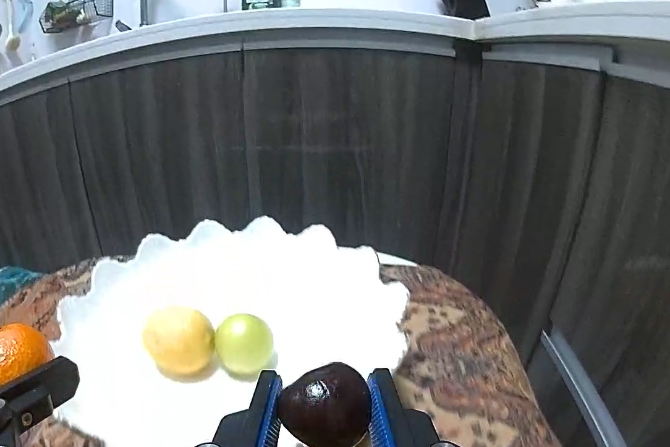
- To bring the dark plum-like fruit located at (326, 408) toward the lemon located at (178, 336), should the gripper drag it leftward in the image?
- Yes
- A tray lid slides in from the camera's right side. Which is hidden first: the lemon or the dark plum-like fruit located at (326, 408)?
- The dark plum-like fruit
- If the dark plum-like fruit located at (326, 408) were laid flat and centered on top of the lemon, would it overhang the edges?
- No
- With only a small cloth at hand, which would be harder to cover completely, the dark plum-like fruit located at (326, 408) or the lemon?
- The lemon
